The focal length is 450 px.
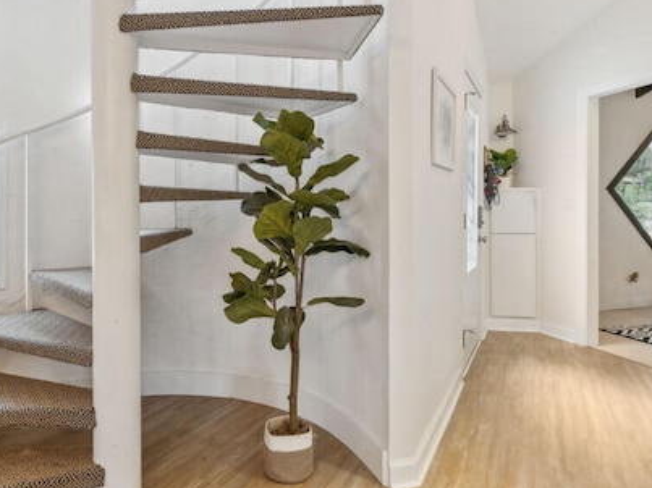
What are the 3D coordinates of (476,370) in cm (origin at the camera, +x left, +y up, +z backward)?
(-109, -94, -352)

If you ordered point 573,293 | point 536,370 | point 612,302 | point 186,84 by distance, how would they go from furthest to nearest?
point 612,302 → point 573,293 → point 536,370 → point 186,84

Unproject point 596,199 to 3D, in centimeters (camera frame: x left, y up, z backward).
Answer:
(-235, 40, -428)

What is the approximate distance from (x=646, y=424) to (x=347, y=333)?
69.5 inches

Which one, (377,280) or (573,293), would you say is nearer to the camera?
(377,280)

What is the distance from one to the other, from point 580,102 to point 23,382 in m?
4.70

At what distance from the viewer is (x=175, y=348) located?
2.86 meters

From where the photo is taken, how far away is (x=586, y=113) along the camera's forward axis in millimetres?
4235

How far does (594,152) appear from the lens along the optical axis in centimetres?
427

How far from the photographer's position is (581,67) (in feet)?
14.0

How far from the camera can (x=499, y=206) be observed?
465cm

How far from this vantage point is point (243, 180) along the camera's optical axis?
267cm

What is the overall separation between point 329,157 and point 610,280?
4.81m

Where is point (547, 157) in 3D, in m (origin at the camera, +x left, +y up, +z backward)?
(-2.12, 0.85, -4.64)

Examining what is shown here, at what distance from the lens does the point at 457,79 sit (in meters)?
2.93

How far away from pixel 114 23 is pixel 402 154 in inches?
48.3

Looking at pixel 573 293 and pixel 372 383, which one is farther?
pixel 573 293

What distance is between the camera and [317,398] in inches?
98.6

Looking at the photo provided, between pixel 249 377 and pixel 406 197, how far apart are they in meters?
1.54

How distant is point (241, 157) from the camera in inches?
86.7

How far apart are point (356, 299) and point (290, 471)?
2.53 feet

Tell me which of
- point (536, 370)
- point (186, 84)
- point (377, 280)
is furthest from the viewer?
point (536, 370)
